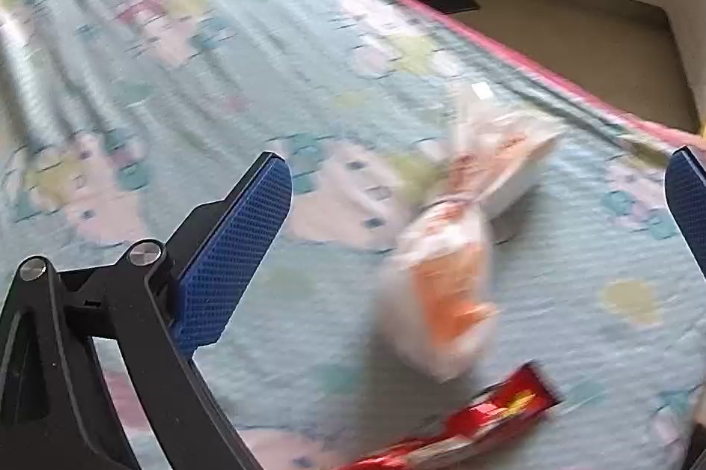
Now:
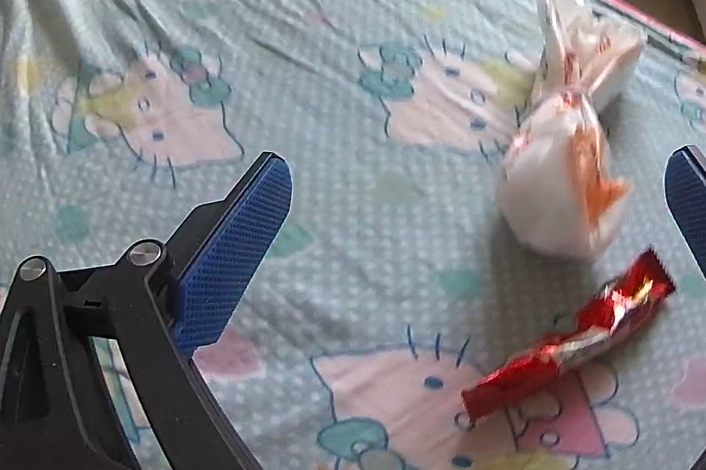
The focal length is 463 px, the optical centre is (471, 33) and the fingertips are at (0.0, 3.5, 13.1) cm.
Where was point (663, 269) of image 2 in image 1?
[547, 383]
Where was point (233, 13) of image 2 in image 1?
[162, 96]
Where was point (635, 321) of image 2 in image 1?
[507, 432]
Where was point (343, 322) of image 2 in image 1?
[228, 400]
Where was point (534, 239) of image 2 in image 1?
[404, 347]
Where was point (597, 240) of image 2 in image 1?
[459, 359]
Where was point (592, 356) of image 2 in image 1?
[454, 460]
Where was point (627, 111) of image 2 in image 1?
[539, 205]
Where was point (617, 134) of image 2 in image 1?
[525, 230]
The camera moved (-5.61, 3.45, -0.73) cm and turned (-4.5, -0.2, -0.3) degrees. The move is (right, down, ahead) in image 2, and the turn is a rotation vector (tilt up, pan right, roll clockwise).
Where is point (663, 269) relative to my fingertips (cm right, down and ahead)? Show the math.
In image 1: (547, 383)
Lens distortion: too large to triangulate
Depth by eye ≈ 18.1 cm
Right of the camera ≈ 8.9 cm
Down from the camera ≈ 11.0 cm
From the fingertips = (right, down, depth) - fingertips = (8.9, 11.0, 18.1) - (0.0, 3.5, 13.1) = (8.9, 7.5, 5.0) cm
Between the fingers? no
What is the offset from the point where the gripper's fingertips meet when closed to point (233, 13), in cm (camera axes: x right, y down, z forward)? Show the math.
In image 1: (162, 96)
Lens distortion: too large to triangulate
Depth by eye ≈ 27.1 cm
Right of the camera ≈ -15.4 cm
Down from the camera ≈ -1.3 cm
From the fingertips = (right, down, depth) - fingertips = (-15.4, -1.3, 27.1) - (0.0, 3.5, 13.1) = (-15.4, -4.8, 14.0) cm
Between the fingers? no
